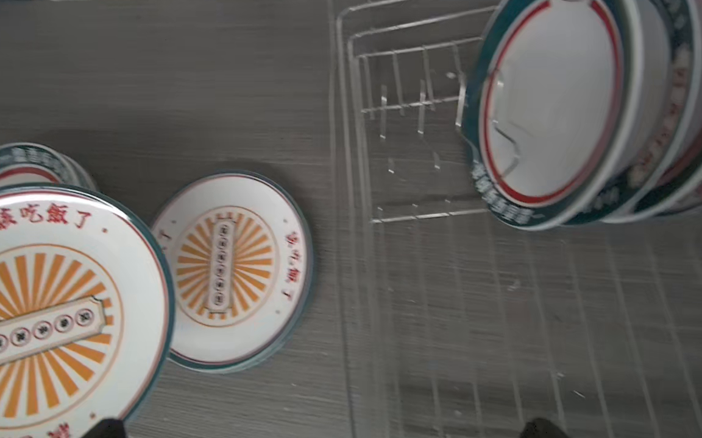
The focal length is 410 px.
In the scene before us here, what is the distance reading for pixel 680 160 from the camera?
0.258 meters

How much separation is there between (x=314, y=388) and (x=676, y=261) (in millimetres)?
322

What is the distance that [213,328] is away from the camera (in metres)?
0.373

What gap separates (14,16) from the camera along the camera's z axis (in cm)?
54.8

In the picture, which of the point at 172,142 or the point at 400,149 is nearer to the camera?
the point at 400,149

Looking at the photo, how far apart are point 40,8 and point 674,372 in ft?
2.703

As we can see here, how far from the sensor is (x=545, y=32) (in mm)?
310

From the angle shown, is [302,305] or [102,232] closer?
[102,232]

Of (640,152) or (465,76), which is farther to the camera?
(465,76)

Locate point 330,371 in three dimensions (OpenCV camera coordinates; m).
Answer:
(-0.020, 0.127, 0.368)

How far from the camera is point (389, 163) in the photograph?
1.362 feet

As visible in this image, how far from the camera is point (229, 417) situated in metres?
0.367

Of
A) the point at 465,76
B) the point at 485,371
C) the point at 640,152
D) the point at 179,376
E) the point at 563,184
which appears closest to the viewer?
the point at 640,152

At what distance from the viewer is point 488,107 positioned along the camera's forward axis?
1.214 ft

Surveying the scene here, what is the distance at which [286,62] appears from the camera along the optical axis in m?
0.467

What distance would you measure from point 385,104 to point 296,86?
0.104 meters

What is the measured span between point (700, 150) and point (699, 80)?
1.68 inches

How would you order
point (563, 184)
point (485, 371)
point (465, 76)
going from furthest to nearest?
point (465, 76) → point (485, 371) → point (563, 184)

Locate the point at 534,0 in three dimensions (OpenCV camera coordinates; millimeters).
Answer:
(138, -155, 314)

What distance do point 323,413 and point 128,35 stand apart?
491 mm

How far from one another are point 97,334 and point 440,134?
0.338 m

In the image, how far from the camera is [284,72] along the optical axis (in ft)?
1.520

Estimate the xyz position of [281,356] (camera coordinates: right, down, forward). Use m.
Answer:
(-0.066, 0.118, 0.376)
